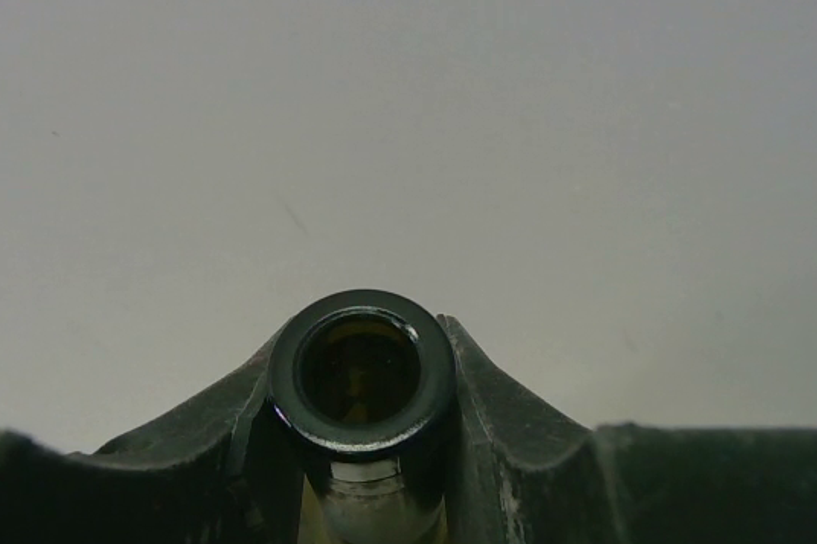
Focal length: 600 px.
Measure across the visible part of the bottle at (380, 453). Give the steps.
True span: about 2.6 cm
Edges: (299, 453), (445, 453)
Span in pixels = 445 - 299 = 146 px
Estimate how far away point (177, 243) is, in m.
0.280
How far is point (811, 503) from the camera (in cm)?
3.1
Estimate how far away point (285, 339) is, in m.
0.110
